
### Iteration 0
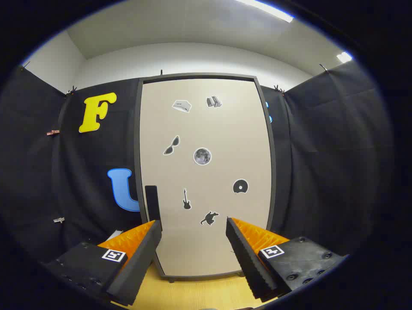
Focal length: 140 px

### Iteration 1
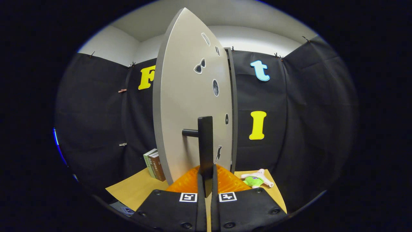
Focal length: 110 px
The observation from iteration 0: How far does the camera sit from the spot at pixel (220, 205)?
Approximately 34.0 cm.
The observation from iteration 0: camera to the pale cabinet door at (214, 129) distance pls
Approximately 35.4 cm.
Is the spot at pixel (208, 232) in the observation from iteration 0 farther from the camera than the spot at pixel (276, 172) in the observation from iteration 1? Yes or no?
No.
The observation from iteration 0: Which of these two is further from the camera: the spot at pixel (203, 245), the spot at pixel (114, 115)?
The spot at pixel (114, 115).
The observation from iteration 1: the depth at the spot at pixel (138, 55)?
Approximately 87.4 cm.
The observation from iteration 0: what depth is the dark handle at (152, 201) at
Approximately 32.5 cm.
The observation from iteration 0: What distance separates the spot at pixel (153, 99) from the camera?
Approximately 34.9 cm.
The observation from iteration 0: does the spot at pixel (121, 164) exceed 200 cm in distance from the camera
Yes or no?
No.
